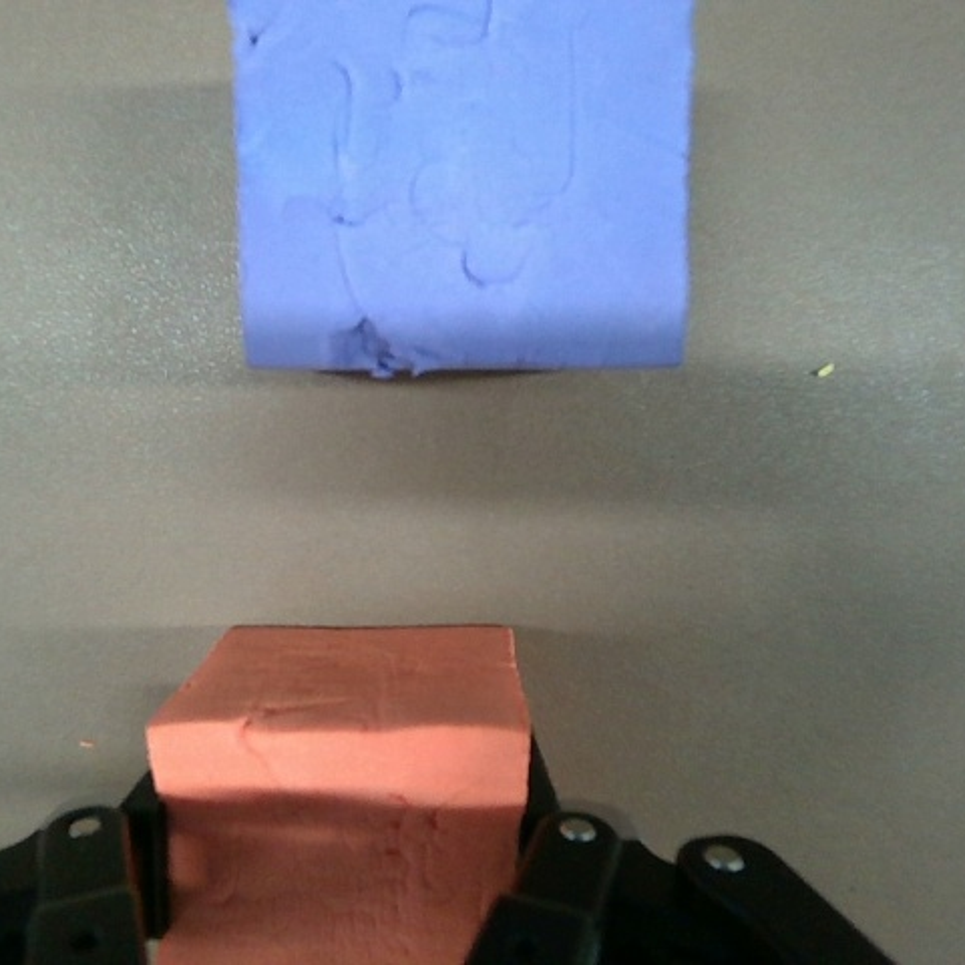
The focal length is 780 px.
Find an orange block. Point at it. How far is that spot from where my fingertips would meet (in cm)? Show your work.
Where the fingertips would meet: pixel (357, 785), depth ≈ 16.4 cm
Orange block: pixel (340, 768), depth ≈ 12.0 cm
Ahead = object depth − fingertip depth = 12.0 − 16.4 = -4.4 cm
Right of the fingertips ≈ 0.0 cm
Down from the fingertips ≈ -1.9 cm
Total distance = √(ahead² + right² + down²) = √((-4.4)² + 0.0² + (-1.9)²) = 4.8 cm
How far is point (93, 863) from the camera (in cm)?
10.4
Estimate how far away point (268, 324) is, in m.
0.108
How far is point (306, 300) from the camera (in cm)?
10.7
